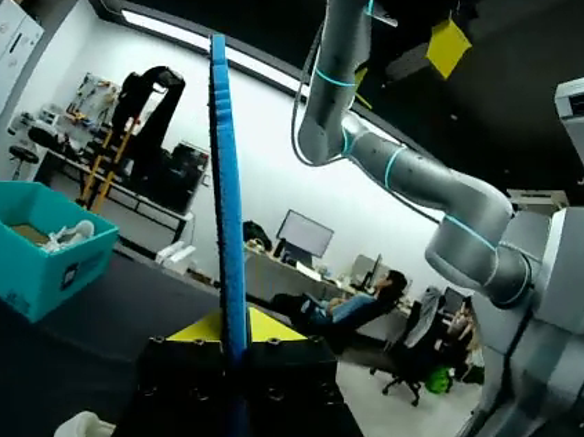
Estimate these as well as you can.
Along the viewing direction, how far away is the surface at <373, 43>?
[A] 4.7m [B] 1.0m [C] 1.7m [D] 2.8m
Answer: [D]
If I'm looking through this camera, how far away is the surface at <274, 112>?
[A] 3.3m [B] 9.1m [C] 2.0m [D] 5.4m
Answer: [A]
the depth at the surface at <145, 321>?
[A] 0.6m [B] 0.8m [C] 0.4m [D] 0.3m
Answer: [A]
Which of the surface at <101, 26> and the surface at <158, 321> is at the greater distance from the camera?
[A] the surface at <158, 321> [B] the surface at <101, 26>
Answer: [B]
